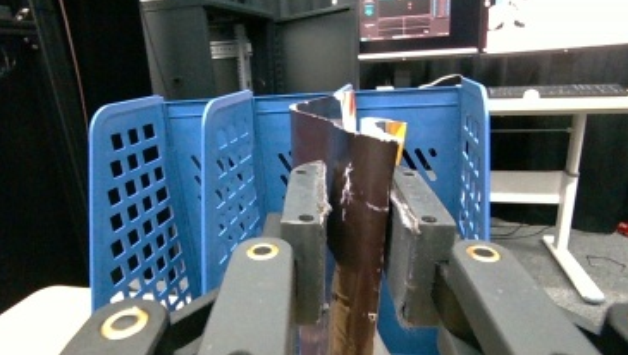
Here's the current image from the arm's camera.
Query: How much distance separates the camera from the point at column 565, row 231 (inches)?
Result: Depth: 64in.
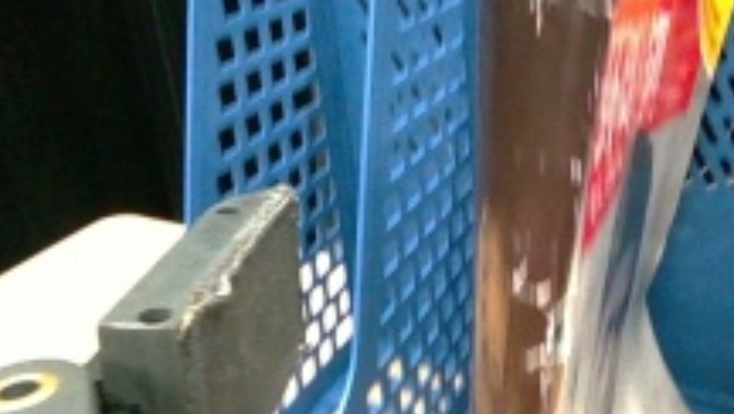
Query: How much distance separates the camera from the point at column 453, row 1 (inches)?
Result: Depth: 13in.
